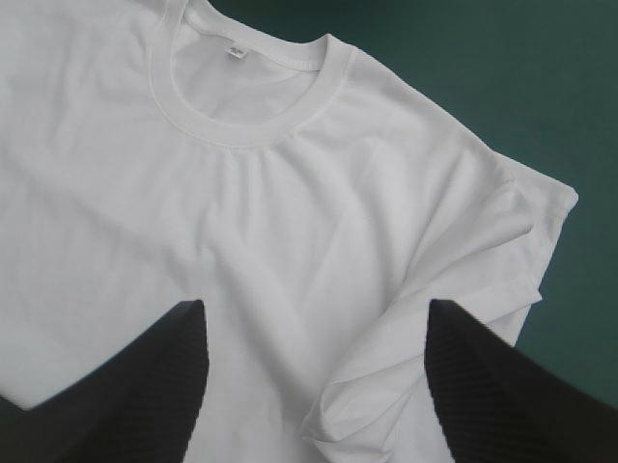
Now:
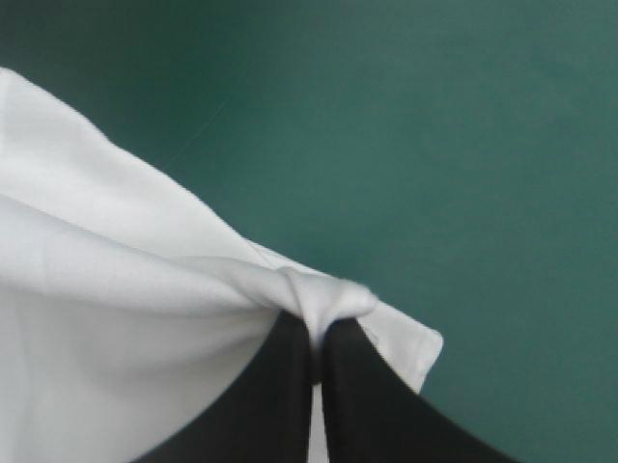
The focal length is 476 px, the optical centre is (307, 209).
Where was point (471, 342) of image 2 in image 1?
[555, 283]
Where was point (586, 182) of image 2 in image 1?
out of view
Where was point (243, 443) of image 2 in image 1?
on the gripper
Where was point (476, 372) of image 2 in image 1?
[558, 300]
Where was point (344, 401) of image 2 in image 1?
on the gripper
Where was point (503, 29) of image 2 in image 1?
[578, 119]
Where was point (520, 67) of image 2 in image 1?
[588, 140]
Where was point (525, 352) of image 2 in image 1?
[588, 293]
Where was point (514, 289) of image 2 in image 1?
[581, 258]
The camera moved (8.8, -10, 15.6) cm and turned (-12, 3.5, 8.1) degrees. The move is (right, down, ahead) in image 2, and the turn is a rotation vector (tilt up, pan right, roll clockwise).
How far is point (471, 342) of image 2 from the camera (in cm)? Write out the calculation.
Match in image 1: (555, 283)
Lens distortion: small
With the camera's turn undone = (555, 283) rotated by (12, -3.5, -8.1) degrees = (519, 150)
Shift in y = 150 - 342 = -192 px
Pixels from centre = 150 - 209 = -59 px
Depth = (focal length * move down - pixels from centre * move ahead) / shift = (476 * (-10) - (-59) * 15.6) / (-192) = (-4760 - (-920.4)) / (-192) = -3839.6 / (-192) = 20.0 cm
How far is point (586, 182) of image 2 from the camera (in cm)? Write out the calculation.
Match in image 1: out of view, so can't triangulate
Estimated depth: about 21.0 cm
